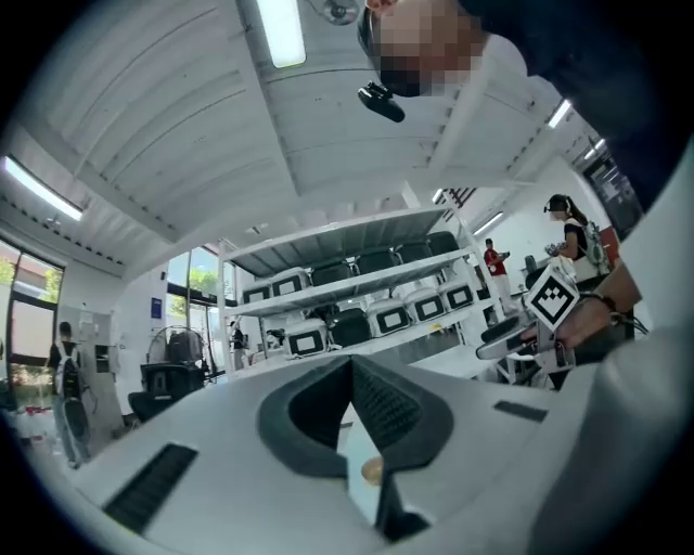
In this image, the depth of point column 375, row 262 is roughly 1.14m.
Judging by eye, point column 347, row 262 is 1.19m from the camera.
Point column 218, row 347 appears at a camera distance of 4.08m.
